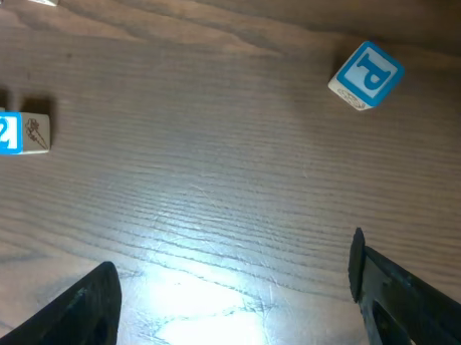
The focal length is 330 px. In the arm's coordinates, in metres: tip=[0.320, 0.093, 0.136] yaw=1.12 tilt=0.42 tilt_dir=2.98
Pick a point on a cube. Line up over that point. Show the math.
Cube: at (369, 74)
Going straight down, the gripper lands at: (253, 205)
Gap right in the picture ≈ 0.071 m
Gap up in the picture ≈ 0.085 m
Picture right, in the arm's axes = (cos(yaw), sin(yaw)) = (cos(1.12), sin(1.12)) = (0.436, 0.900)
Picture up, in the arm's axes = (-sin(yaw), cos(yaw)) = (-0.900, 0.436)
Move = gap right × picture right + gap up × picture up = 0.071 × (0.436, 0.900) + 0.085 × (-0.900, 0.436) = (-0.046, 0.101) m
Goal = tip + move = (0.320, 0.093) + (-0.046, 0.101) = (0.274, 0.194) m
Length of the move = √((-0.046)² + 0.101²) = 0.111 m
Lined up already (within 0.02 m)? 0.111 ≥ 0.02, so no
